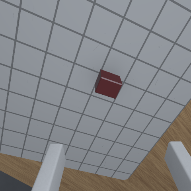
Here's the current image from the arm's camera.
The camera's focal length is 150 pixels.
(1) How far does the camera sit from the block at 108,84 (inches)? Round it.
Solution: In camera coordinates, the block at 108,84 has a depth of 8 in.
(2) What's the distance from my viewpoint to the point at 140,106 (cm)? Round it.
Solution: Along the camera's viewing axis, the point at 140,106 is 27 cm out.
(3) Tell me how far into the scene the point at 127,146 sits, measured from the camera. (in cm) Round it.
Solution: The range from the camera to the point at 127,146 is 32 cm.
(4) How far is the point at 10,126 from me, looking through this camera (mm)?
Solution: The point at 10,126 lies at roughly 293 mm from the camera.
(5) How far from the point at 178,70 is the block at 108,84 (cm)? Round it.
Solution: Straight-line distance, the block at 108,84 to the point at 178,70: 12 cm.
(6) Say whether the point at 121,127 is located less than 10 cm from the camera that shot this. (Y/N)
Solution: N
